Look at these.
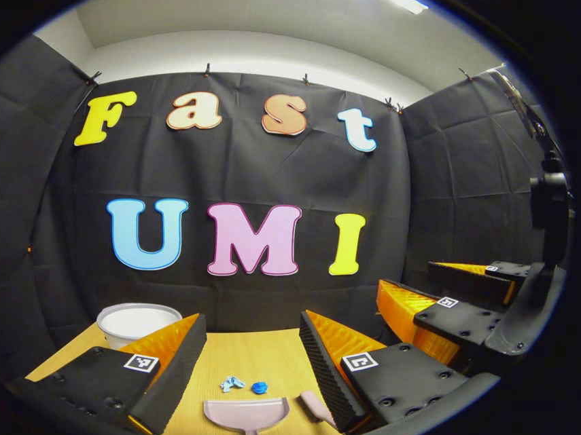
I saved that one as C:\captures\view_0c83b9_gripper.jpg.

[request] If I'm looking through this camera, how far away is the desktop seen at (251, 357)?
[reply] 574mm
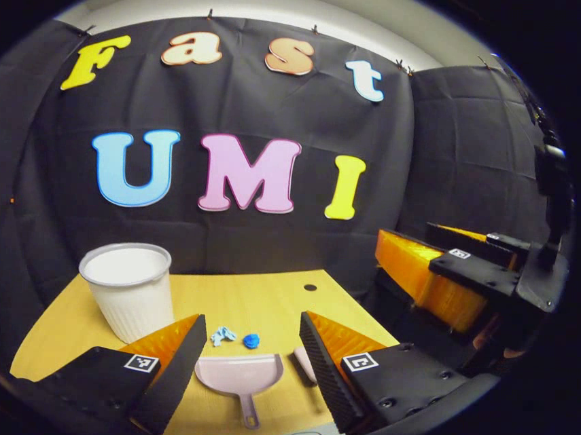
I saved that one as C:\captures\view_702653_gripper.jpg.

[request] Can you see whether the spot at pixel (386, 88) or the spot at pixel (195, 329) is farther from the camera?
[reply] the spot at pixel (386, 88)
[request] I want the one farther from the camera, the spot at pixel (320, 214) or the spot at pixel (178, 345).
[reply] the spot at pixel (320, 214)
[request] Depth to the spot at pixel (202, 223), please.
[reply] 705mm
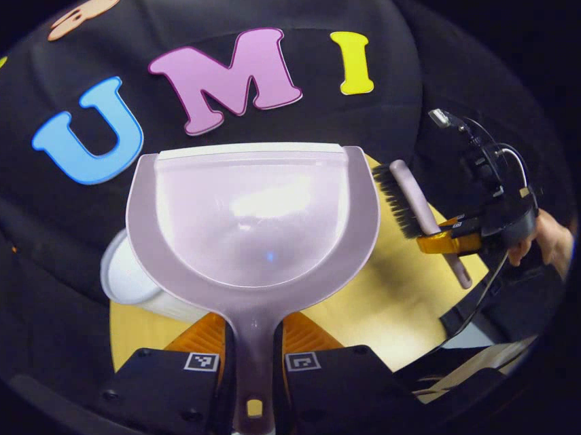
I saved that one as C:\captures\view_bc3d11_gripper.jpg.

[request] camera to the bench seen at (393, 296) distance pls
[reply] 332mm
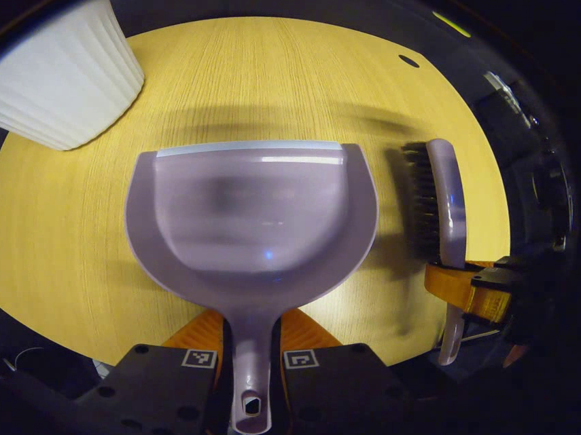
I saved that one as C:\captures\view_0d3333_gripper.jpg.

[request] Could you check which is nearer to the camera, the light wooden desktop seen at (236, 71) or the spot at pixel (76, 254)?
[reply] the spot at pixel (76, 254)
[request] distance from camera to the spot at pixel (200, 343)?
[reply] 79mm
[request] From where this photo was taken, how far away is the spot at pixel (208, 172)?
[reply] 138mm
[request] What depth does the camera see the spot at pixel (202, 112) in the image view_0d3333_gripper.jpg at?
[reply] 147mm
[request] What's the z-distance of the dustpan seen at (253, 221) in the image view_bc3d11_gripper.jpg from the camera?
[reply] 158mm
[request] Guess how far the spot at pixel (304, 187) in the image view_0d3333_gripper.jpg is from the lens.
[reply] 148mm
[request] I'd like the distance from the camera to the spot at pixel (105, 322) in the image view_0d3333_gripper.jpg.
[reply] 112mm
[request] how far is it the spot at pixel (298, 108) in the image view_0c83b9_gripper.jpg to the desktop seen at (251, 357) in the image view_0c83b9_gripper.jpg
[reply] 1129mm
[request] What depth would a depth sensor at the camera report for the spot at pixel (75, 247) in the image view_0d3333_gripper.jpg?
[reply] 116mm
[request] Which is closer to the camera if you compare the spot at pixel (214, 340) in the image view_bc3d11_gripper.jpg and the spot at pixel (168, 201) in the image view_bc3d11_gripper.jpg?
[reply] the spot at pixel (214, 340) in the image view_bc3d11_gripper.jpg
